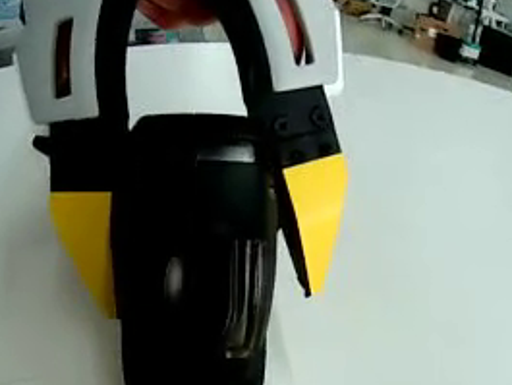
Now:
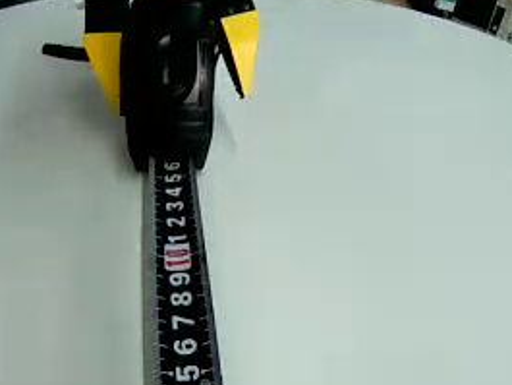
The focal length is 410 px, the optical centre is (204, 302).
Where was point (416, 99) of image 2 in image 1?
[505, 232]
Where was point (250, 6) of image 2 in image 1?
[329, 147]
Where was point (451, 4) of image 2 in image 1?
[475, 51]
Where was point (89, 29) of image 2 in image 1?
[57, 185]
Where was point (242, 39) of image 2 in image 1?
[316, 206]
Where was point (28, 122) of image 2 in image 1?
[1, 279]
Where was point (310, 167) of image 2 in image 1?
out of view
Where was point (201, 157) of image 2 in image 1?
out of view
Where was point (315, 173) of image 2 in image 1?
out of view
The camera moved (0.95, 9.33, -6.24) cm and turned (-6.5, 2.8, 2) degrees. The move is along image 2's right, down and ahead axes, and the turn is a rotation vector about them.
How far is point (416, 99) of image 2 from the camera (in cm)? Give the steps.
Match in image 1: (505, 232)
Lens distortion: too large to triangulate
Estimated depth ≈ 28.3 cm
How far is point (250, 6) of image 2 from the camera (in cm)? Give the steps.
Match in image 1: (329, 147)
Lens distortion: too large to triangulate
Estimated depth ≈ 17.3 cm
